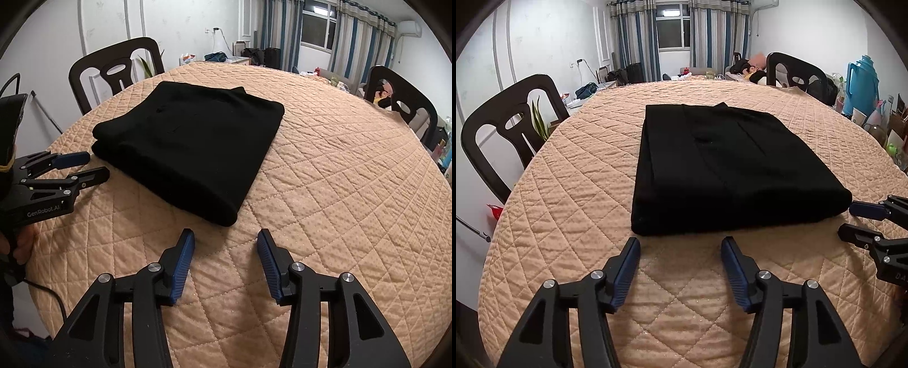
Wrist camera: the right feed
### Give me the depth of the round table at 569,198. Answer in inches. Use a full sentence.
The distance between the lens and the round table at 569,198 is 6.3 inches.

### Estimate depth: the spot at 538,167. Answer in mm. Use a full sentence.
The camera sees the spot at 538,167 at a depth of 206 millimeters.

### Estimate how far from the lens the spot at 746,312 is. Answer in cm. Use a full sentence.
The spot at 746,312 lies at roughly 6.2 centimeters from the camera.

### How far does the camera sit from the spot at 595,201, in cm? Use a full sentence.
The camera is separated from the spot at 595,201 by 15.8 centimeters.

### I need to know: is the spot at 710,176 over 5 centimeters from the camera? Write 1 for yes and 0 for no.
1

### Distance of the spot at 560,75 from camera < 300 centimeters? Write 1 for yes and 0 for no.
1

